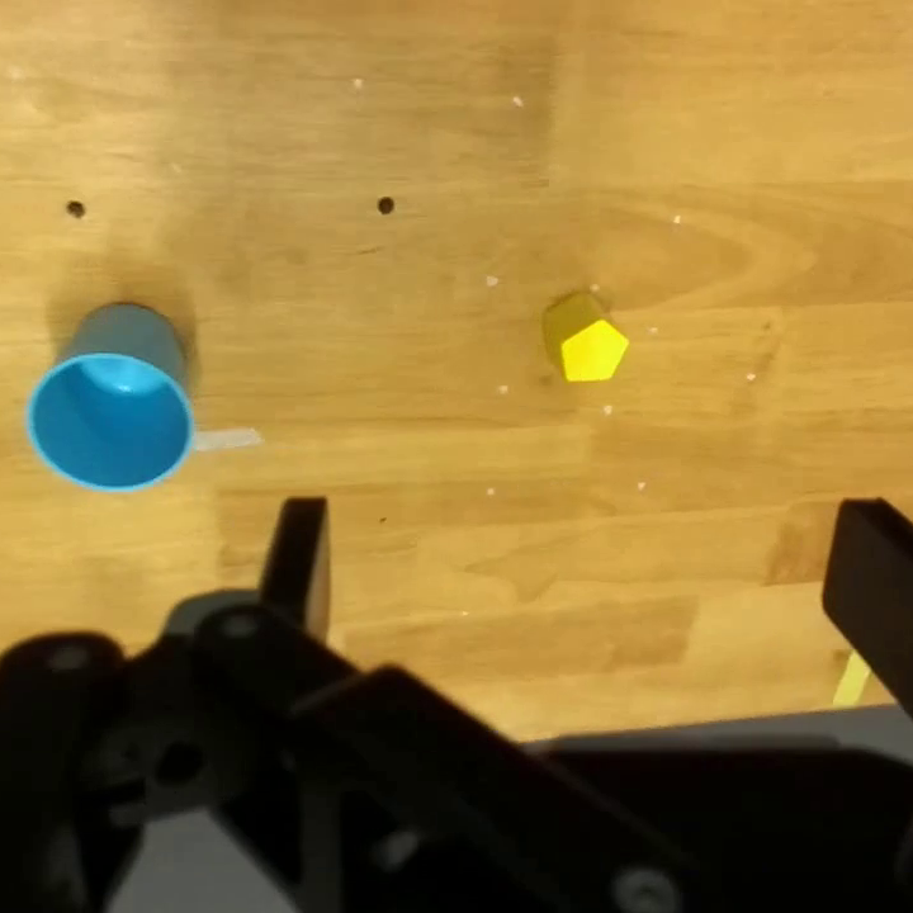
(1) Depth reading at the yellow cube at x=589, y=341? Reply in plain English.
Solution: Somewhere near 0.539 m.
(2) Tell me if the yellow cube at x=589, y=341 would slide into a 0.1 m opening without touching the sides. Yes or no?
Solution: yes
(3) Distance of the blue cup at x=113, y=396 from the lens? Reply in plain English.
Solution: Maybe 0.529 m.
